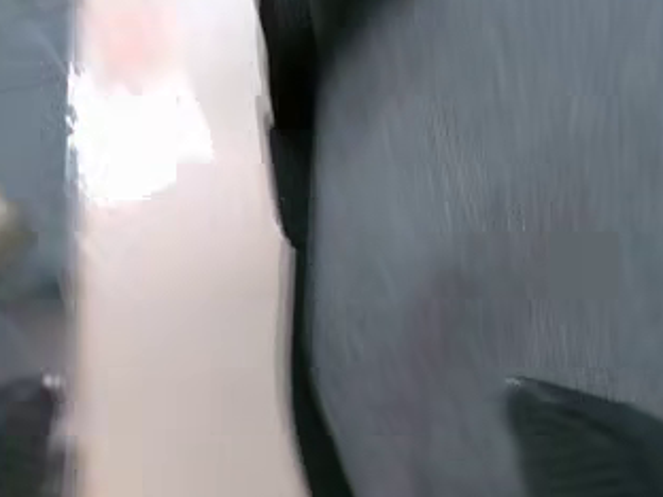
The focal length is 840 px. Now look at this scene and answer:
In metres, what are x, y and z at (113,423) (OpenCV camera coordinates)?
(-0.046, 0.037, 0.169)

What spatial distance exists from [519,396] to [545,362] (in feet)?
0.056

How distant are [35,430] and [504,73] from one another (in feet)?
0.284

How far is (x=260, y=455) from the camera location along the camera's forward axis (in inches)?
6.21

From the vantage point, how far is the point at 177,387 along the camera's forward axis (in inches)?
6.76

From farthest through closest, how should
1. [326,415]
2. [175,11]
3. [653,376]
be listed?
[175,11] > [326,415] > [653,376]

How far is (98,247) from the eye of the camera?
0.199 m

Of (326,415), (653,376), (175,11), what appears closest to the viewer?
(653,376)

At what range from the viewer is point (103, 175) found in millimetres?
213

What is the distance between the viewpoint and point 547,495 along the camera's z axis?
9.5cm

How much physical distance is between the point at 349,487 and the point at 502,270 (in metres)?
0.051

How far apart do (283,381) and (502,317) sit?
5.9 centimetres

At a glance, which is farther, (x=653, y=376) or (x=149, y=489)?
(x=149, y=489)

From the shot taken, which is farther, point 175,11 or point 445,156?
point 175,11

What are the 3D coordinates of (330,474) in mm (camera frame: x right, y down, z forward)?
(0, 41, 150)

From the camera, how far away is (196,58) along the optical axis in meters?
0.233

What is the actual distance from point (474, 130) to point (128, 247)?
0.098 metres

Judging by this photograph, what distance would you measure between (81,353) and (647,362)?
0.392 feet

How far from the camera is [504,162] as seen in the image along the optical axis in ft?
0.414

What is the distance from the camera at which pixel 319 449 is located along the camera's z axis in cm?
15.2

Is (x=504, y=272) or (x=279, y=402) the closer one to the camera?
(x=504, y=272)

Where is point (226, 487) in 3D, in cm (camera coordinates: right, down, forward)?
(-2.0, 4.6, 15.6)

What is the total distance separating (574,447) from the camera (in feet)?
0.293
